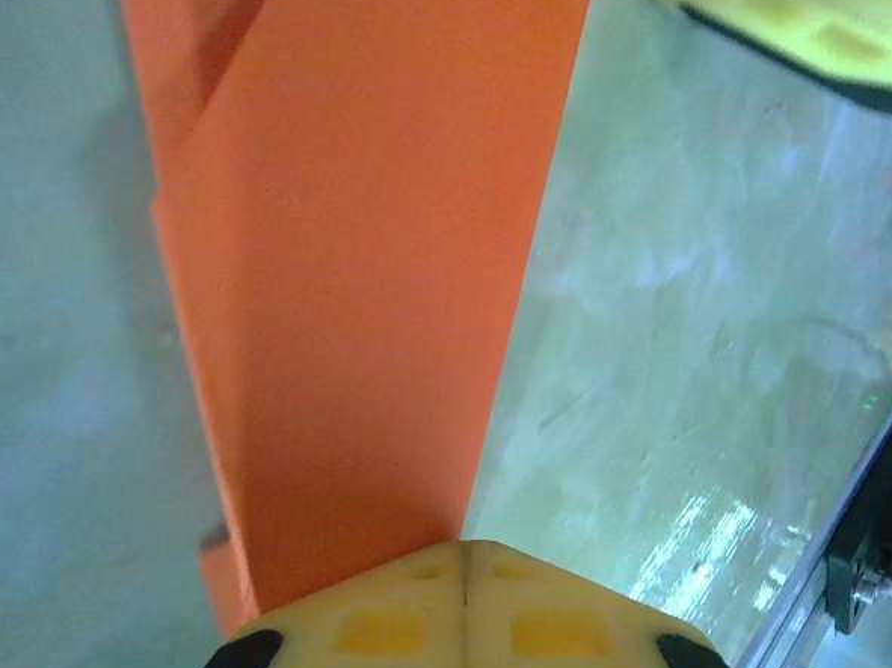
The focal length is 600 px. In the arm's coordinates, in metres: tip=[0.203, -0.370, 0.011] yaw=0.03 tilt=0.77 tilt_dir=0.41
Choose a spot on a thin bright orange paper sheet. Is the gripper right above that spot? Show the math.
Thin bright orange paper sheet: at (353, 140)
Going straight down, the gripper lands at: (465, 535)
Offset right in the picture ~ -0.021 m
Offset up in the picture ~ 0.059 m
Picture right, in the arm's axes = (cos(yaw), sin(yaw)) = (cos(0.03), sin(0.03)) = (1.000, 0.030)
Picture up, in the arm's axes = (-sin(yaw), cos(yaw)) = (-0.030, 1.000)
Move = offset right * picture right + offset up * picture up = -0.021 * (1.000, 0.030) + 0.059 * (-0.030, 1.000) = (-0.023, 0.058) m
New position = tip + move = (0.203, -0.370) + (-0.023, 0.058) = (0.180, -0.312) m
Length of the move = sqrt((-0.023)**2 + 0.058**2) = 0.062 m
Lined up (within 0.02 m)? 0.062 >= 0.02, so no
